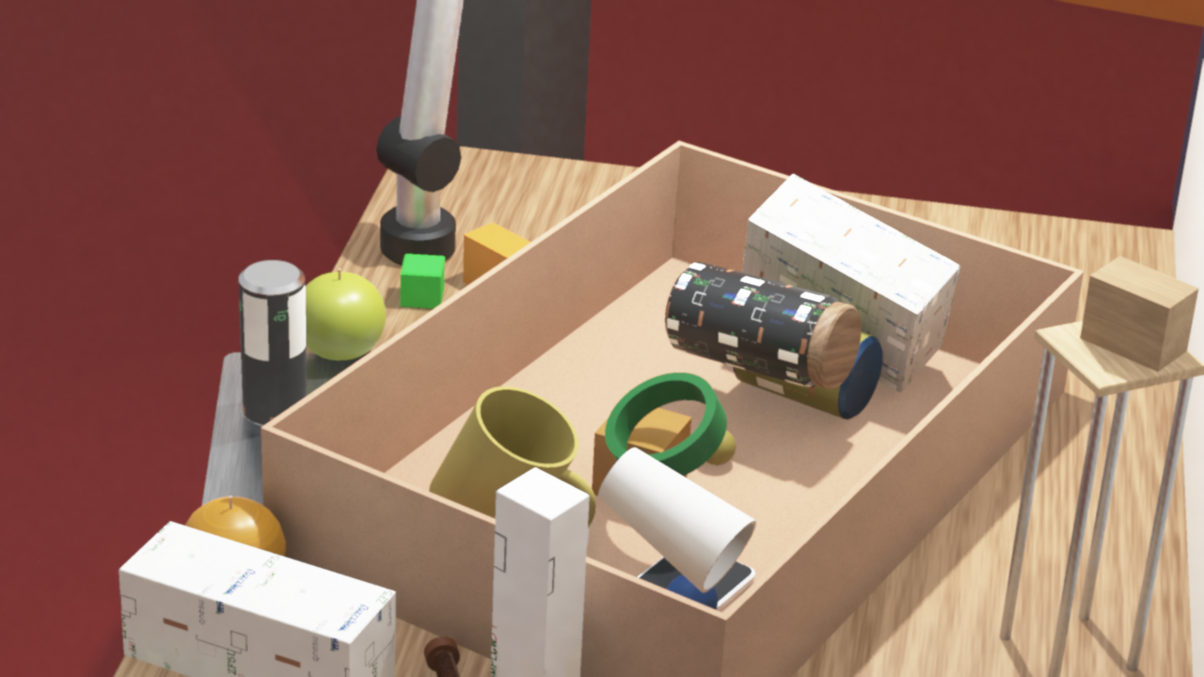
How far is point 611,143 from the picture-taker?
4.403 meters

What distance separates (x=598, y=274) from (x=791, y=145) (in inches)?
85.66

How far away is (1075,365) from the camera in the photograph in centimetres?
176.6

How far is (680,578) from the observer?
190.0 centimetres

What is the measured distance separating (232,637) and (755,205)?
2.406 feet

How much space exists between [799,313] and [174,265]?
2063mm

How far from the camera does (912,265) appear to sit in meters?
2.166

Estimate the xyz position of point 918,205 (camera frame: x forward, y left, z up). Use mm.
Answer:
(2532, -310, 130)

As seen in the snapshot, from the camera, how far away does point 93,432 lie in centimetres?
356.4

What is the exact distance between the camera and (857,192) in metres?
4.288

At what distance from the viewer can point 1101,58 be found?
4796 millimetres

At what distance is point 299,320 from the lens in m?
2.095

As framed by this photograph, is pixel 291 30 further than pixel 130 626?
Yes

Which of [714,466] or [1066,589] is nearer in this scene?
[1066,589]

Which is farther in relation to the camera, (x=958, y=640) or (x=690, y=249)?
(x=690, y=249)

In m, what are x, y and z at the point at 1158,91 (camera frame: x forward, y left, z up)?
(4.682, -1.008, 0.447)

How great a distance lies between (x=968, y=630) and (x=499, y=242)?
61.3cm
